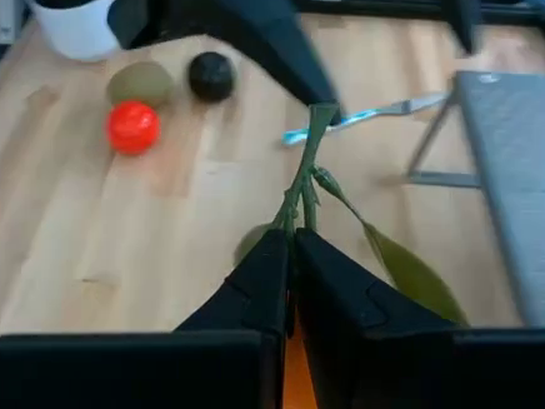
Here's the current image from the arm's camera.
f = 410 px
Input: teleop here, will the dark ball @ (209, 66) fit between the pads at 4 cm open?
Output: No
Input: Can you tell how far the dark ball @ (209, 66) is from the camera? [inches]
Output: About 17.8 in
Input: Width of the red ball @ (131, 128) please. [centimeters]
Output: About 5.0 cm
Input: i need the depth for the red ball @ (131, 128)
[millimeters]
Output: About 409 mm
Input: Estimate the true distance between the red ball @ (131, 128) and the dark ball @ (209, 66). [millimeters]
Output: About 111 mm
